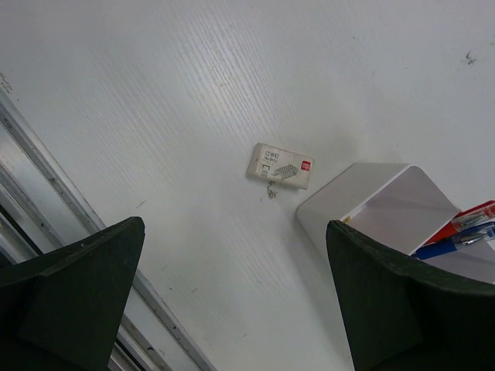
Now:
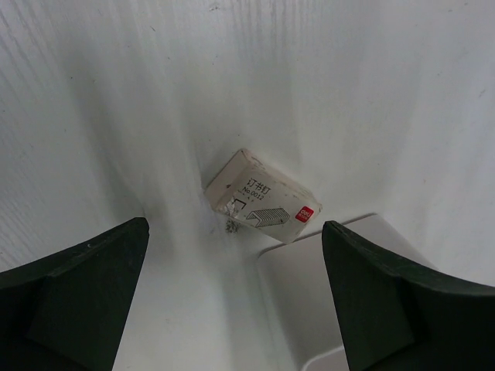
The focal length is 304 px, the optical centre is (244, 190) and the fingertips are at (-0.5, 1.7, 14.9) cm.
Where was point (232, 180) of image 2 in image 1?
[257, 156]
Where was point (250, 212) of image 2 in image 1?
[274, 171]
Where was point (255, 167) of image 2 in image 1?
[266, 144]
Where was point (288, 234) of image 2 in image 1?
[303, 181]
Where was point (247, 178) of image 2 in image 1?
[264, 151]
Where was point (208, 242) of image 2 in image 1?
[261, 208]
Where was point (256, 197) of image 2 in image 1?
[273, 161]
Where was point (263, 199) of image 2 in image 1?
[277, 161]
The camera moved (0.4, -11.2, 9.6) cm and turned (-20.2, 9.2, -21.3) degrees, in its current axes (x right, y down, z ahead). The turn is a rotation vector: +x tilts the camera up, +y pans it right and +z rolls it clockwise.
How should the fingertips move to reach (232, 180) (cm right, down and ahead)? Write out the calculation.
Match in image 1: (257, 156)
Lens distortion: small
Without the rotation = (257, 156) rotated by (20.2, -9.2, 21.3) degrees = (242, 39)
Disparity in y = 39 - 180 = -141 px
Pixels from centre = 39 - 190 = -151 px
Depth = (focal length * move down - pixels from centre * move ahead) / disparity = (304 * (-11.2) - (-151) * 9.6) / (-141) = (-3404.8 - (-1449.6)) / (-141) = -1955.2 / (-141) = 13.9 cm
Right of the camera = (x - centre x) * depth / focal length = (232 - 244) * 13.9 / 304 = -0.5 cm
Down from the camera = (y - centre y) * depth / focal length = (180 - 190) * 13.9 / 304 = -0.5 cm
Offset = (right, down, depth) - fingertips = (-0.5, -0.5, 13.9) - (-0.5, 1.7, 14.9) = (0.0, -2.2, -1.0) cm
Between the fingers? no
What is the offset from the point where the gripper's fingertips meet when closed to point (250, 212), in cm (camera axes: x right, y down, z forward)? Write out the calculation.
Match in image 1: (274, 171)
Lens distortion: small
Without the rotation = (274, 171) rotated by (20.2, -9.2, 21.3) degrees = (252, 63)
Disparity in y = 63 - 212 = -149 px
Pixels from centre = 63 - 190 = -127 px
Depth = (focal length * move down - pixels from centre * move ahead) / disparity = (304 * (-11.2) - (-127) * 9.6) / (-149) = (-3404.8 - (-1219.2)) / (-149) = -2185.6 / (-149) = 14.7 cm
Right of the camera = (x - centre x) * depth / focal length = (250 - 244) * 14.7 / 304 = 0.3 cm
Down from the camera = (y - centre y) * depth / focal length = (212 - 190) * 14.7 / 304 = 1.1 cm
Offset = (right, down, depth) - fingertips = (0.3, 1.1, 14.7) - (-0.5, 1.7, 14.9) = (0.8, -0.6, -0.2) cm
Between the fingers? yes
